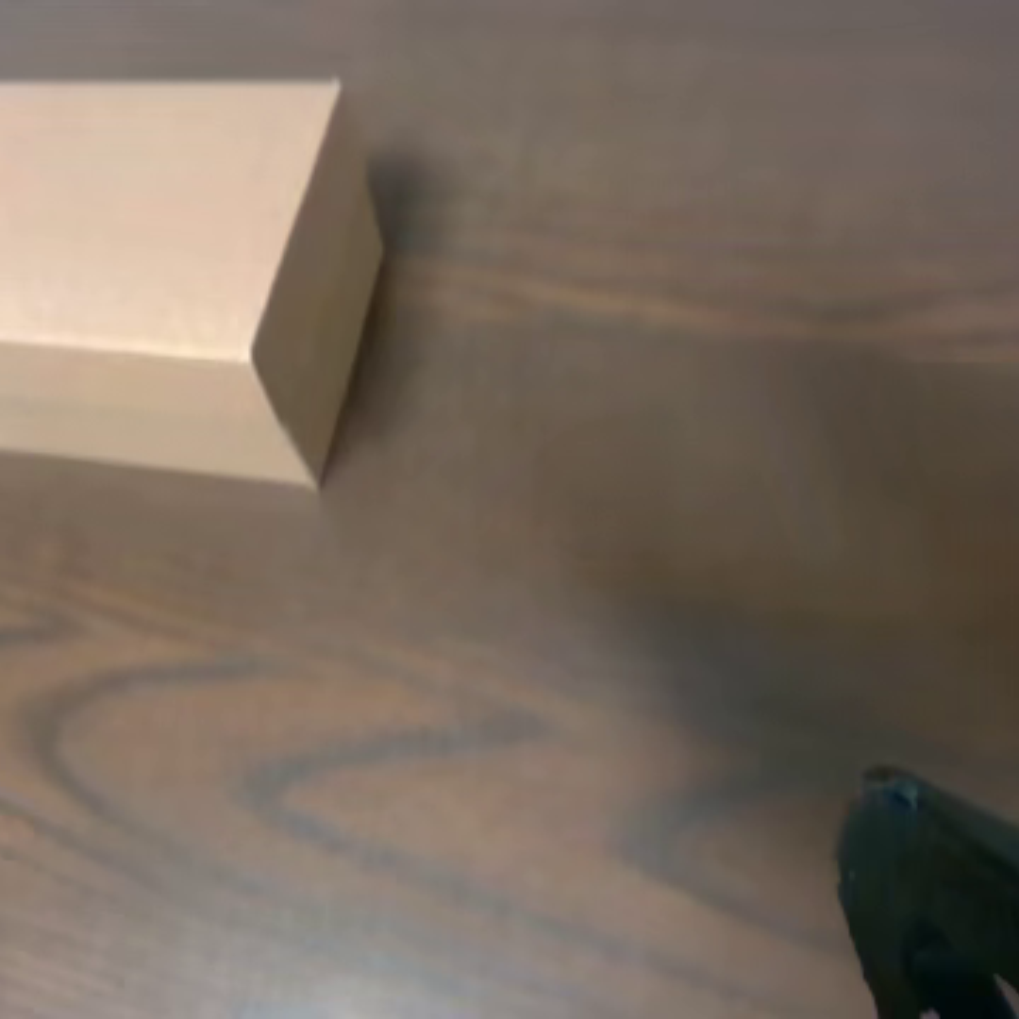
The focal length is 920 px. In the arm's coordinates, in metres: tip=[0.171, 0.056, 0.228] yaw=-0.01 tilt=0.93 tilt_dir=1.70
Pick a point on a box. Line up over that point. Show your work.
Box: at (91, 284)
Spot straight below the gripper: (521, 944)
Error right in the picture ~ -0.133 m
Error up in the picture ~ 0.211 m
Picture right, in the arm's axes = (cos(yaw), sin(yaw)) = (cos(-0.01), sin(-0.01)) = (1.000, -0.010)
Picture up, in the arm's axes = (-sin(yaw), cos(yaw)) = (0.010, 1.000)
Move = error right * picture right + error up * picture up = -0.133 * (1.000, -0.010) + 0.211 * (0.010, 1.000) = (-0.131, 0.212) m
Goal = tip + move = (0.171, 0.056) + (-0.131, 0.212) = (0.040, 0.268) m
Distance to move = sqrt((-0.131)**2 + 0.212**2) = 0.249 m
Lined up before the move (within 0.02 m)? 0.249 >= 0.02, so no
